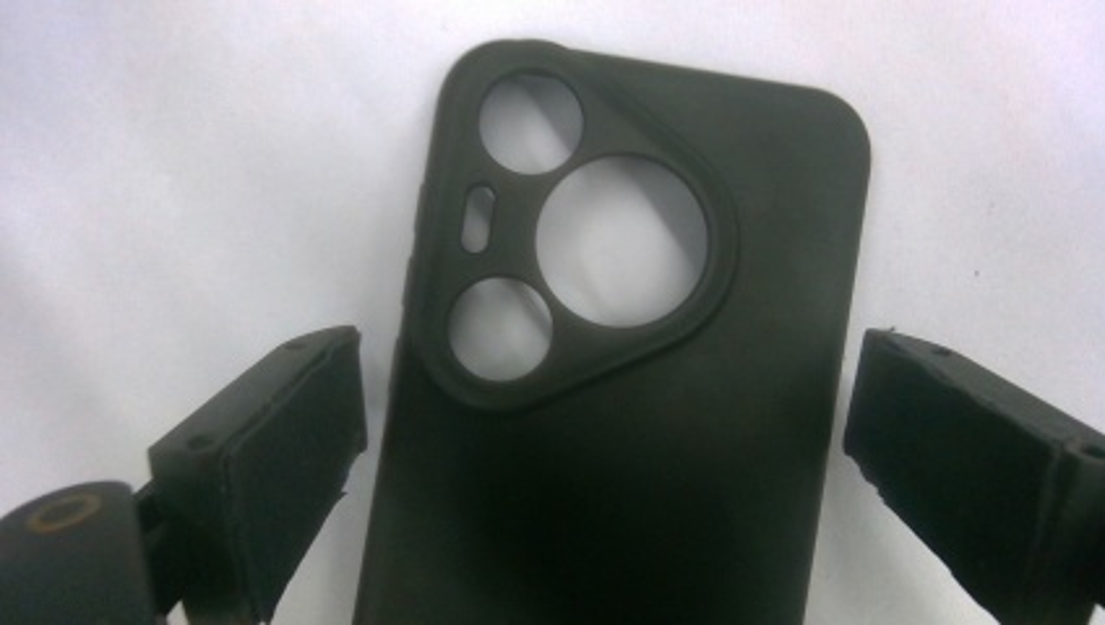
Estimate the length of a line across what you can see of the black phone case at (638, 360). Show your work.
Real span ≈ 7.5 cm
Endpoints: (405, 325), (835, 391)
Span in the image = √((835 - 405)² + (391 - 325)²) = 435 px
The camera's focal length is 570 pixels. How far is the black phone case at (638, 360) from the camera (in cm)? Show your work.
Distance = focal length × real span / span in the image = 570 × 7.5 / 435 = 9.8 cm
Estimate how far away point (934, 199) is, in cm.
11.1
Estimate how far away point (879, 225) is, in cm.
11.1
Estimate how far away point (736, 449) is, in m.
0.100
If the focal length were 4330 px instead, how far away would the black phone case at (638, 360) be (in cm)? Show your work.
Distance = focal length × real span / span in the image = 4330 × 7.5 / 435 = 74.7 cm
